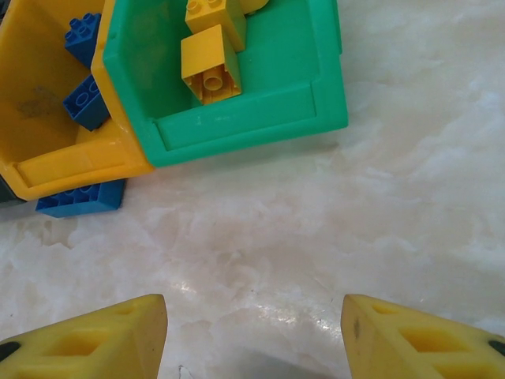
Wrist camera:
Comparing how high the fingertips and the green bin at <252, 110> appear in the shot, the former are lower.
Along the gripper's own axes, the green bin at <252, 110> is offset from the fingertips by 0.0 in left, 1.5 in up and 4.0 in forward.
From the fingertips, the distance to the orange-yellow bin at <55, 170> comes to 7.6 in.
